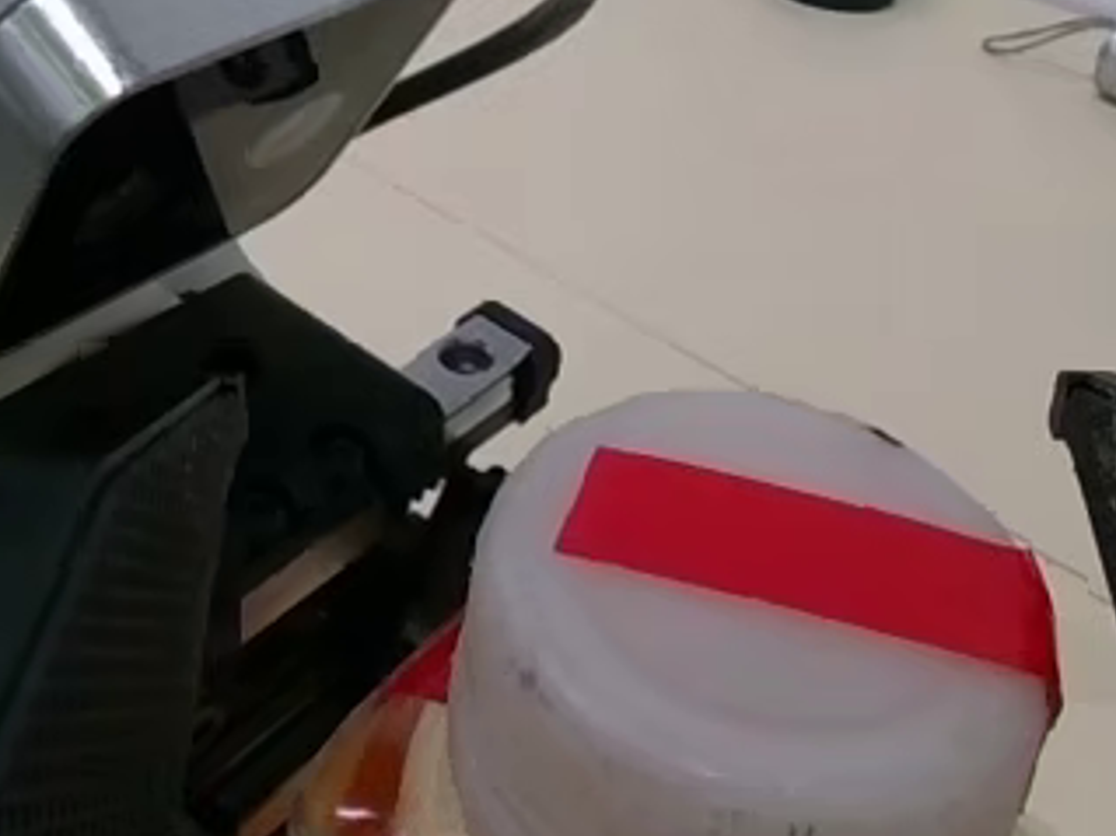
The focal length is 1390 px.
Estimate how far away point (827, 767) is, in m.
0.084
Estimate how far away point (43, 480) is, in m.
0.077
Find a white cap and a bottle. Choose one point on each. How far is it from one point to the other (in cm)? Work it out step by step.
White cap: at (750, 795), depth ≈ 8.3 cm
Bottle: at (680, 809), depth ≈ 8.4 cm
Offset in the image plane ≈ 0.4 cm
Depth offset = 8.4 - 8.3 = 0.1 cm
Total distance = sqrt(offset in the image plane^2 + depth offset^2) = sqrt(0.4^2 + 0.1^2) = 0.4 cm
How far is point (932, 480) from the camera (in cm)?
10.4
